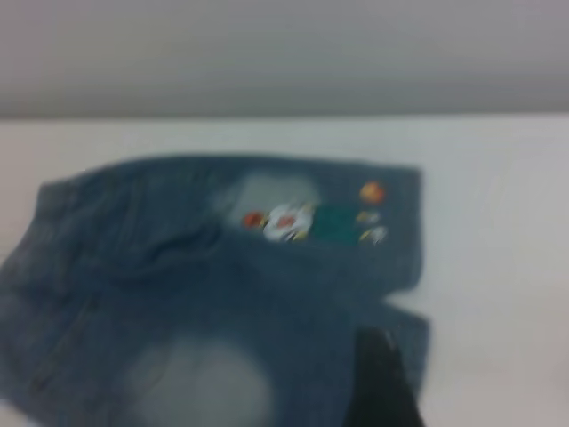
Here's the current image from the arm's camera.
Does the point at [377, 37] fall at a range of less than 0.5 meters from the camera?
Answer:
No
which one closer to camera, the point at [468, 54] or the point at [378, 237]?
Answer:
The point at [378, 237]
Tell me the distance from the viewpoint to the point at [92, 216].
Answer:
0.696 meters
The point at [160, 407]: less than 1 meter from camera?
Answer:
Yes
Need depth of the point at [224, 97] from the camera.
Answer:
0.884 meters
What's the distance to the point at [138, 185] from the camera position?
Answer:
0.727 meters
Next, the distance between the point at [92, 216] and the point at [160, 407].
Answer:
0.285 meters
